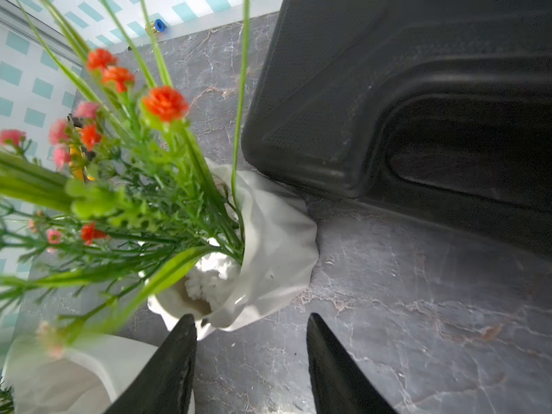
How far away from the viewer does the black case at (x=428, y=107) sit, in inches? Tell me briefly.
Close to 3.9 inches.
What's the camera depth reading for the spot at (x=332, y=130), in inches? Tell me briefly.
Maybe 3.9 inches.
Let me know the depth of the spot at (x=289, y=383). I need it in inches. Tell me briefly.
It's roughly 6.3 inches from the lens.
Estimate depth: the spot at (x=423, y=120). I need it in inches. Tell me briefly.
The depth is 4.2 inches.
